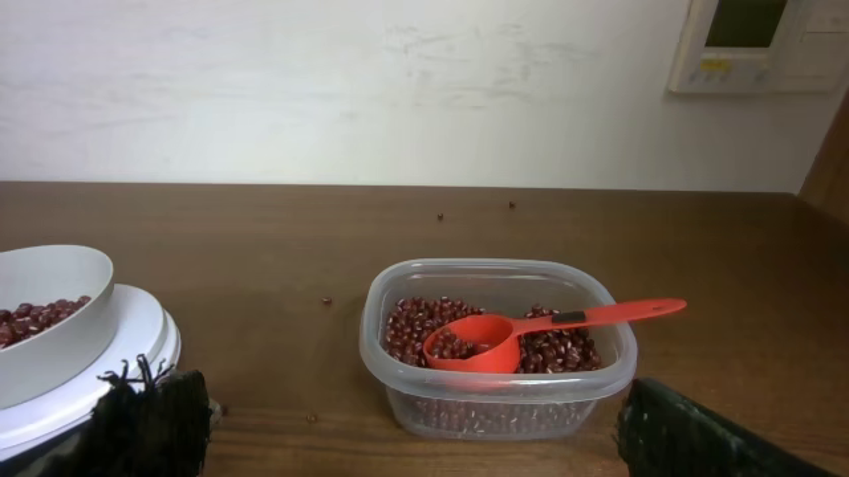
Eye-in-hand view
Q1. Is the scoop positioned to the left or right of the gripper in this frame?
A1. Right.

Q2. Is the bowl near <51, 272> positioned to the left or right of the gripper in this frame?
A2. Left.

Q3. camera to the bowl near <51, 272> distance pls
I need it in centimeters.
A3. 30.2cm.

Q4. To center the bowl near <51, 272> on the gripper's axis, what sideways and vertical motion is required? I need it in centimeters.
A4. 26.4cm to the left, 7.7cm down.

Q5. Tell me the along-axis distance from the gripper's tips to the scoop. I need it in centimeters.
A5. 15.8cm.

